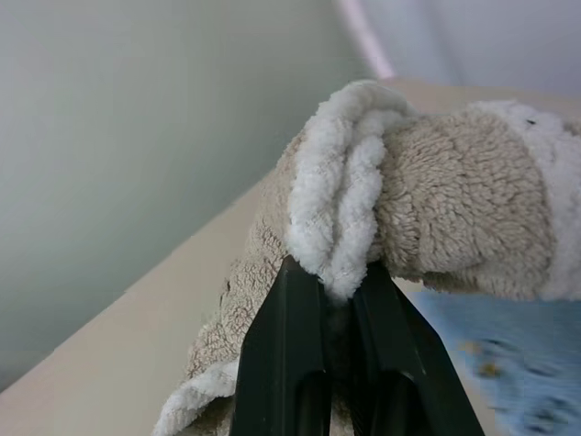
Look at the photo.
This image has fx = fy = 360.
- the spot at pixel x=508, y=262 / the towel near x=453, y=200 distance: 1.6 cm
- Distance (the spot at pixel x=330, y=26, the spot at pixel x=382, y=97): 76.4 cm
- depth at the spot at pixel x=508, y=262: 7.1 cm
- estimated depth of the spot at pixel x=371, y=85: 8.8 cm
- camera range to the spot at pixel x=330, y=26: 75.4 cm
